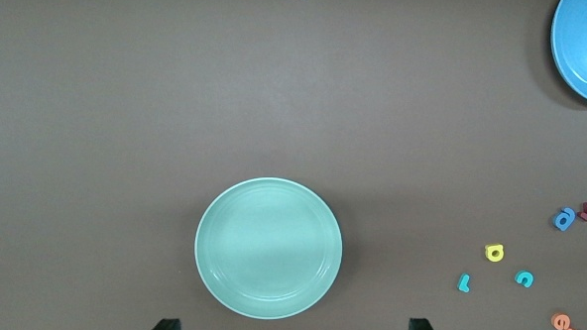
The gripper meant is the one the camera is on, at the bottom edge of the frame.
Input: Distance the end effector must still advance to draw level with the green plate at [268, 247] (centimeters)? Digits only.
Output: 37.2
Input: How much left-right adjustment before the fingers are lined up with the green plate at [268, 247] (centimeters)? Digits only. Count left as positive.
Output: 6.4
